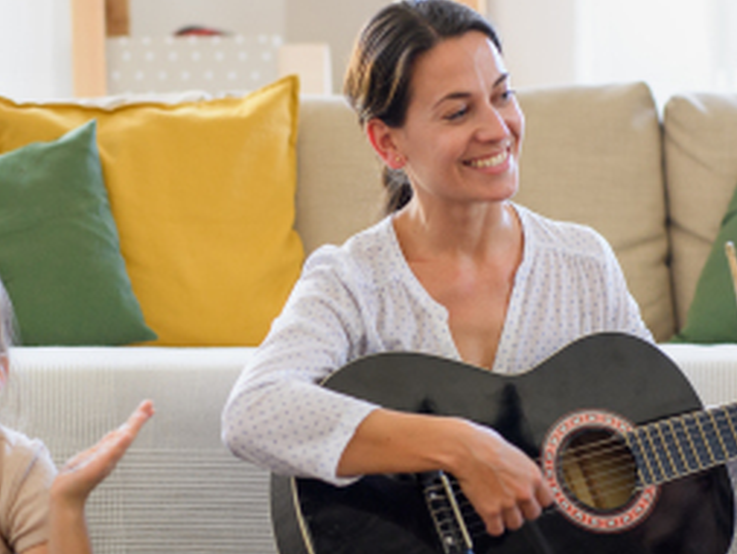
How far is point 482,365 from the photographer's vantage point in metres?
1.75

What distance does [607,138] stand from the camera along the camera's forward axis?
253 cm

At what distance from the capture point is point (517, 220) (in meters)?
1.88

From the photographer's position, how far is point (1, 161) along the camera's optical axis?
7.90ft

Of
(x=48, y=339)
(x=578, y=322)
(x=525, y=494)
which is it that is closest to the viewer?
(x=525, y=494)

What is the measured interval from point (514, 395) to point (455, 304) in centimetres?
17

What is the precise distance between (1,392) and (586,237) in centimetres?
72

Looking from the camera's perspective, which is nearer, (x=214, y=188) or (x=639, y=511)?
(x=639, y=511)

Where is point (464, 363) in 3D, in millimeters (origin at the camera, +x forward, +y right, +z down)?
(1677, 104, 93)

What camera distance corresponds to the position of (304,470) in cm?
155

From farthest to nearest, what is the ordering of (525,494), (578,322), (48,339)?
(48,339)
(578,322)
(525,494)

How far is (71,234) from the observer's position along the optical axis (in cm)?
234

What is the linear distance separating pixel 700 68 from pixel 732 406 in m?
2.31

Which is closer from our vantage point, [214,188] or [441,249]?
[441,249]

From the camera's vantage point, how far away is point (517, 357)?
1.73 metres

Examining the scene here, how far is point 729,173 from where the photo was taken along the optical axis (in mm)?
2492

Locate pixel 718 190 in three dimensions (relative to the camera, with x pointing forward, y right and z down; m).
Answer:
(2.48, 0.56, -0.14)

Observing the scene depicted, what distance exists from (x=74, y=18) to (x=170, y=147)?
50.4 inches

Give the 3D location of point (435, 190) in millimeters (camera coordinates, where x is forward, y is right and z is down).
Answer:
(1780, 77, -98)

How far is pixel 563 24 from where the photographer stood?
3.90 metres

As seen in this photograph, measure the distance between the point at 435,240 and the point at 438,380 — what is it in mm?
232

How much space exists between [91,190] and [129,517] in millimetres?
684

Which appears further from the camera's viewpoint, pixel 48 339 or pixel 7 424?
pixel 48 339
